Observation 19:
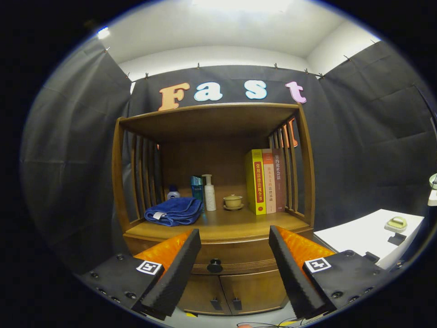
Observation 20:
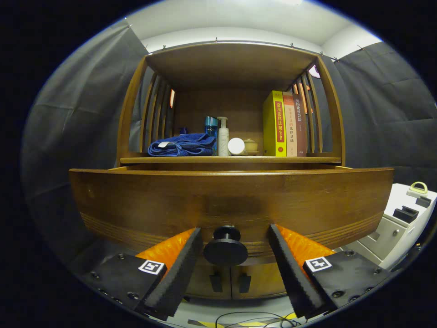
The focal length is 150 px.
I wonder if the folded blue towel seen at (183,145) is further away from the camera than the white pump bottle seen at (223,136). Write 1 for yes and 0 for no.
0
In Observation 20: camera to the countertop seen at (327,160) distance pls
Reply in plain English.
Roughly 28 cm from the viewpoint.
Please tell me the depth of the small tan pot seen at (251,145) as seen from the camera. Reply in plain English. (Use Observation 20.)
Depth: 57 cm.
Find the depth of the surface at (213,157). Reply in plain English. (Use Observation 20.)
The surface at (213,157) sits about 30 cm away.
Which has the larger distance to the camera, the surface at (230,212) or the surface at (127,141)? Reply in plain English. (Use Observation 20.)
The surface at (127,141) is further away.
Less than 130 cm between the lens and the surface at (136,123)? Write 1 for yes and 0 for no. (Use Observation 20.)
1
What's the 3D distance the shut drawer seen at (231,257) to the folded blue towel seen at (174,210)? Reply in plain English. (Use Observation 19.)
I get 26 cm.
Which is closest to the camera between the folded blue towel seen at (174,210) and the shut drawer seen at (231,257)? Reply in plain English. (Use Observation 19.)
That would be the shut drawer.
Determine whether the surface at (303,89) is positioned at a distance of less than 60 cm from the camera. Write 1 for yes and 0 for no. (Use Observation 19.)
0
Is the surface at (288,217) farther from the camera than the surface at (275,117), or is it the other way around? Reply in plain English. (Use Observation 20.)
My answer is the surface at (275,117).
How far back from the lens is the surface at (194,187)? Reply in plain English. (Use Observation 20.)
It's about 13 cm away.
